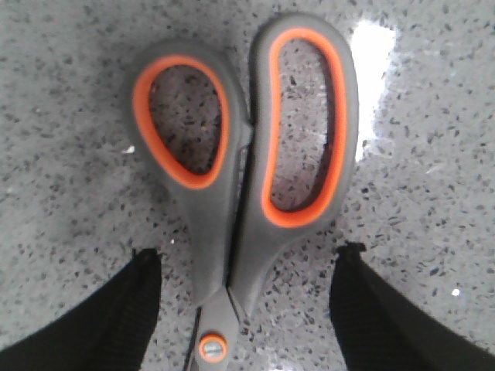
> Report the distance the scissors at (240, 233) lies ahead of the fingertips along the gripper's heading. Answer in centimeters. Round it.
2 centimetres.
